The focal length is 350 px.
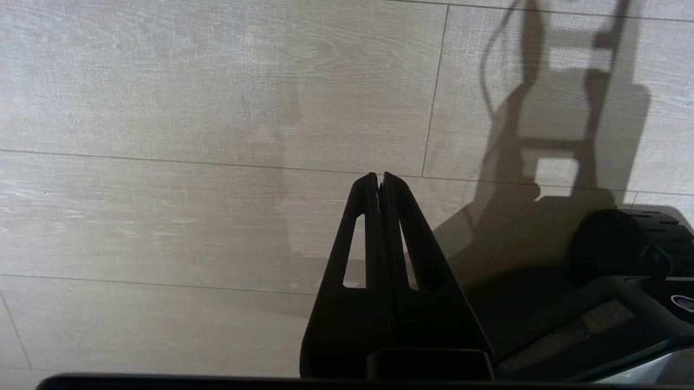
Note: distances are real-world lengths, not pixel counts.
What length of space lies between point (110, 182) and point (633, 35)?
2.121 ft

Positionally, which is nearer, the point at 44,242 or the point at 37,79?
the point at 37,79

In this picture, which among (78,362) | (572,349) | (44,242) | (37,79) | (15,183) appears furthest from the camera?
(78,362)

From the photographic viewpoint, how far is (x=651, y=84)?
40.1 cm

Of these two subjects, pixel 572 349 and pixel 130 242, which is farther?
pixel 130 242

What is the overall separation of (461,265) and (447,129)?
20.0 centimetres

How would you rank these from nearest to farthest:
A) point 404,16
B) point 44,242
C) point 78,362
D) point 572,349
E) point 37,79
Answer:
1. point 572,349
2. point 404,16
3. point 37,79
4. point 44,242
5. point 78,362

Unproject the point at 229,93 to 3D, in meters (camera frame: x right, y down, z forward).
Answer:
(-0.142, -0.123, 0.414)

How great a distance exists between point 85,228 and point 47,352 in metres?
0.28

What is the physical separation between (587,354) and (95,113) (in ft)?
1.85

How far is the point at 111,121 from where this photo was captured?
1.415 feet

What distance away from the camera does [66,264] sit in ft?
1.71

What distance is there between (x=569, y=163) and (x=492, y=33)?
0.19m

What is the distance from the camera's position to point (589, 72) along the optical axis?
0.40 m

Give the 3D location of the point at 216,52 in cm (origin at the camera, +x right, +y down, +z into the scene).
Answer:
(-15.1, -16.4, 39.7)

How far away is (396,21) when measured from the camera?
1.249ft

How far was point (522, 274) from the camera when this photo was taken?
49.7 cm

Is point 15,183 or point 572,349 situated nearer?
point 572,349

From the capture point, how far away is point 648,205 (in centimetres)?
46.2

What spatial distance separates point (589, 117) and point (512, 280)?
230mm

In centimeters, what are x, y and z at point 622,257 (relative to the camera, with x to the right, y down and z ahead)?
(30.0, 6.6, 38.8)

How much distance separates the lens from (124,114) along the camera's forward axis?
427 mm

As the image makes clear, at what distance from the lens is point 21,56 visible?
1.323ft
